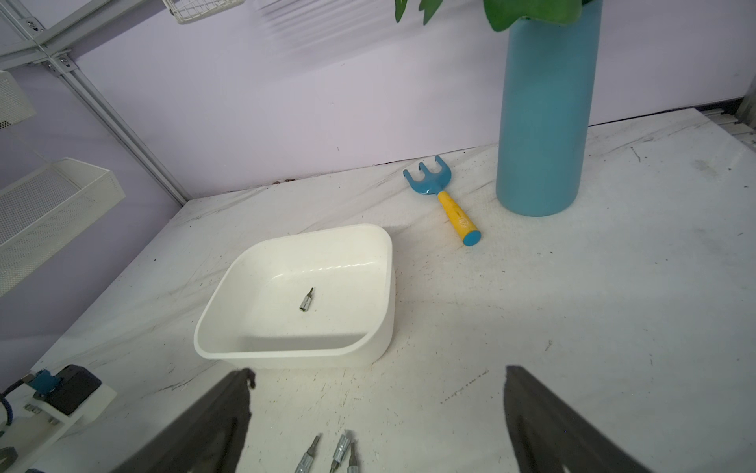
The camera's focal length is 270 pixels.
If the blue vase were pushed farther away from the gripper in the camera view, which side of the gripper would it end up on, left or right? Answer: right
Which way should the gripper move sideways to bump into the yellow handle, right or left, from the camera's view? Answer: right
